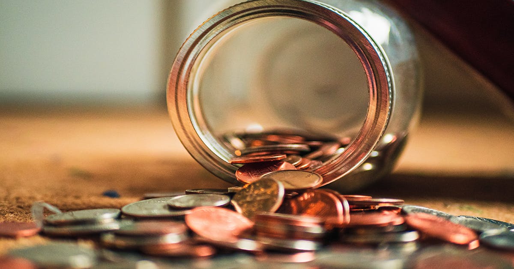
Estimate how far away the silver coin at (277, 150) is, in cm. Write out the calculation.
Edge pixels: (235, 151), (309, 147)
True size ≈ 2.5 cm
Apparent size = √((309 - 235)² + (151 - 147)²) = 74 px
Focal length ≈ 1250 px
Depth = focal length × true size / apparent size = 1250 × 2.5 / 74 = 42.2 cm
